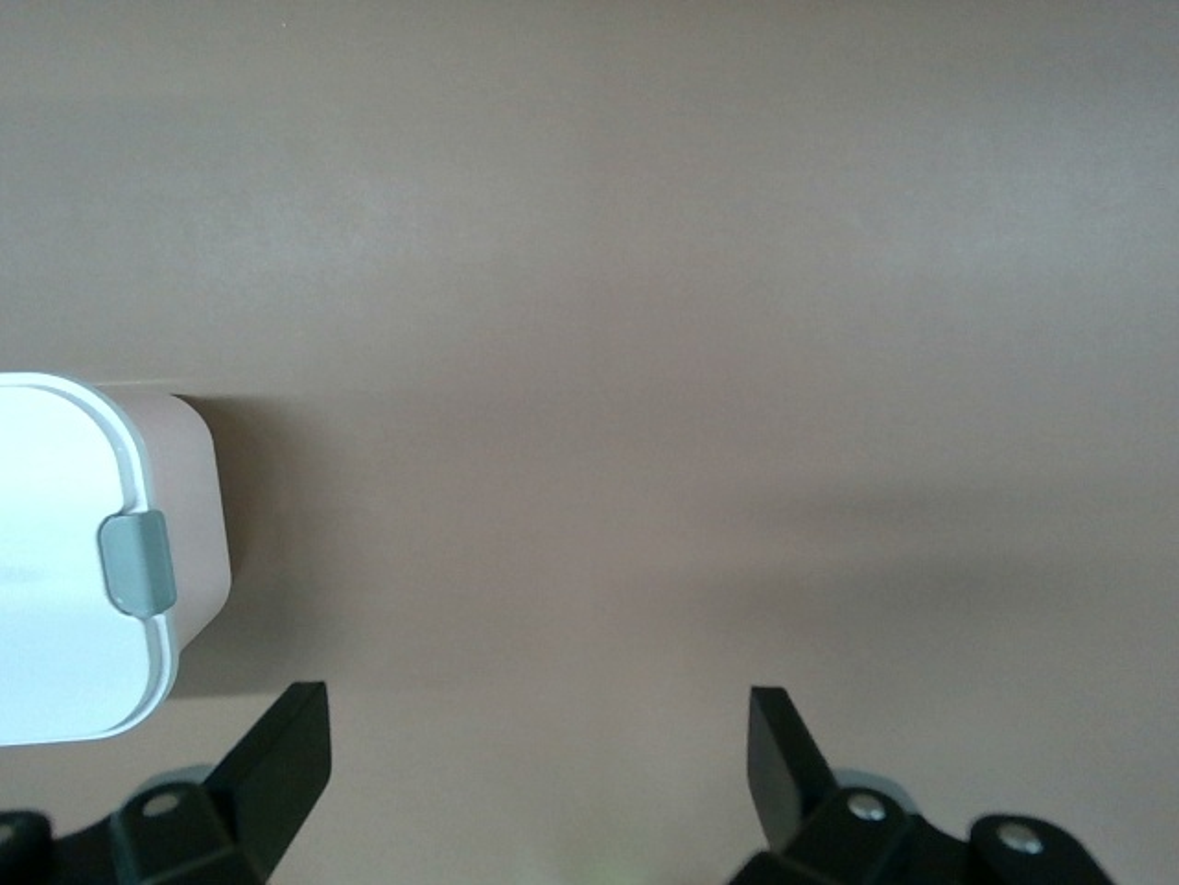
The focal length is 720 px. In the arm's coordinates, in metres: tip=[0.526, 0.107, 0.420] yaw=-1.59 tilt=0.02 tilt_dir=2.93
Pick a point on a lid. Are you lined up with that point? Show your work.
Lid: at (87, 585)
Going straight down, the gripper lands at: (577, 450)
Gap right in the image ≈ -0.301 m
Gap up in the image ≈ -0.059 m
Image right, in the arm's axes = (cos(yaw), sin(yaw)) = (cos(-1.59), sin(-1.59)) = (-0.019, -1.000)
Image up, in the arm's axes = (-sin(yaw), cos(yaw)) = (1.000, -0.019)
Move = gap right * image right + gap up * image up = -0.301 * (-0.019, -1.000) + (-0.059) * (1.000, -0.019) = (-0.053, 0.302) m
Goal = tip + move = (0.526, 0.107) + (-0.053, 0.302) = (0.473, 0.409) m
Distance to move = sqrt((-0.053)^2 + 0.302^2) = 0.307 m
Lined up (within 0.02 m)? 0.307 >= 0.02, so no
